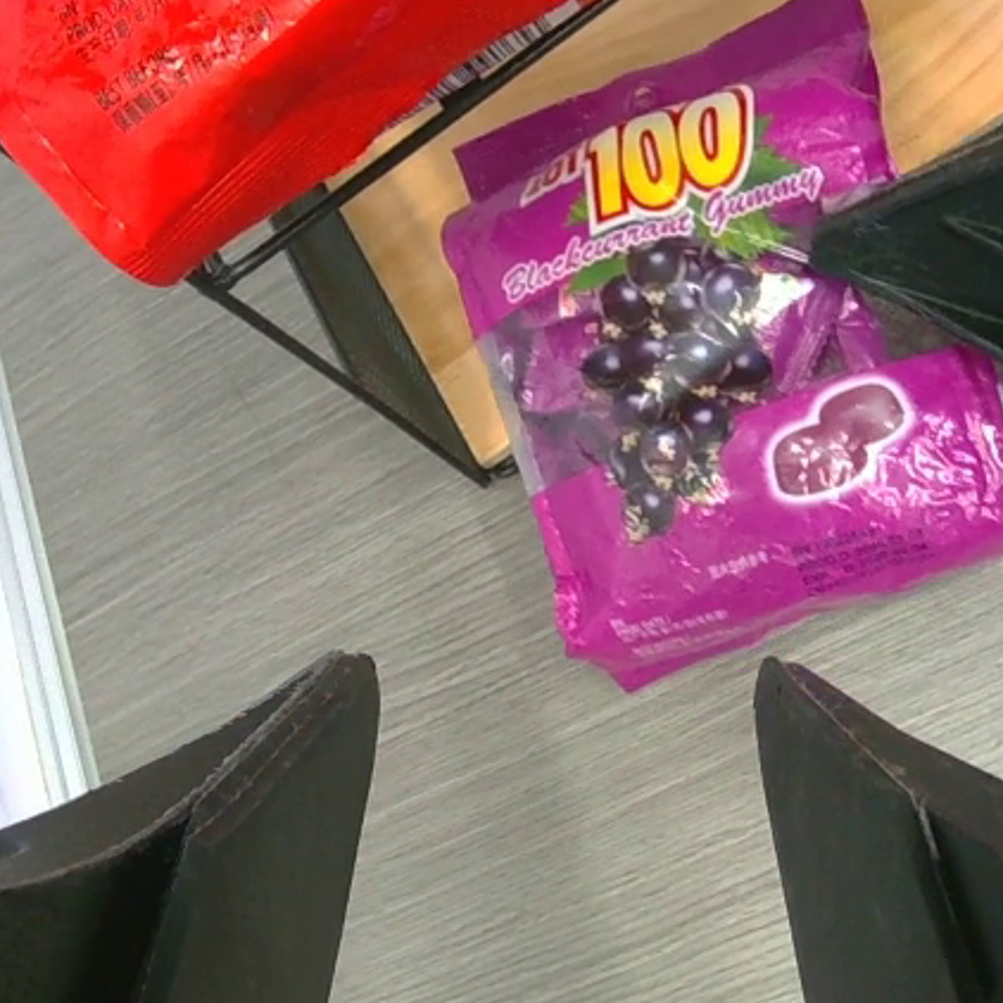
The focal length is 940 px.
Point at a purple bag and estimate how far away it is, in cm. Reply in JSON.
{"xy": [737, 471], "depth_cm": 24.3}
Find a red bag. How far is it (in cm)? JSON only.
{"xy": [172, 112], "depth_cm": 14.8}
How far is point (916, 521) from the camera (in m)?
0.24
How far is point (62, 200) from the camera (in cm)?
15.5
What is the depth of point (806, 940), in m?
0.12
